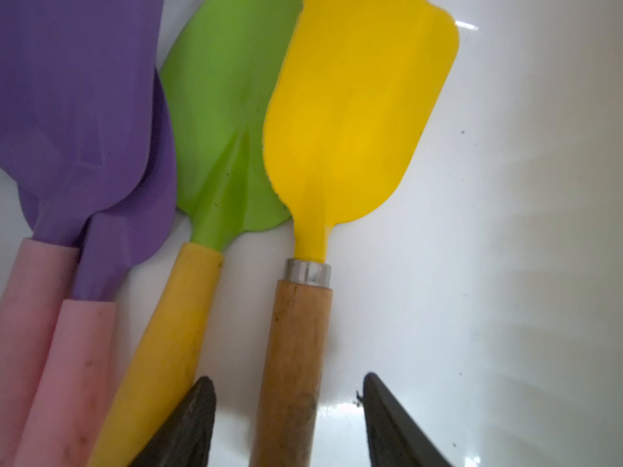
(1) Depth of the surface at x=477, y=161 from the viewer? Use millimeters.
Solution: 122
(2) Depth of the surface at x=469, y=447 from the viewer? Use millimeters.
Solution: 120
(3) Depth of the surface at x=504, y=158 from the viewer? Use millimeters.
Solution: 121
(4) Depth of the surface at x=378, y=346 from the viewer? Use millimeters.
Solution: 114
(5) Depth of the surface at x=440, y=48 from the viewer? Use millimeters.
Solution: 101
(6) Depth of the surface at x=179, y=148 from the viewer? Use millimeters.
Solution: 102
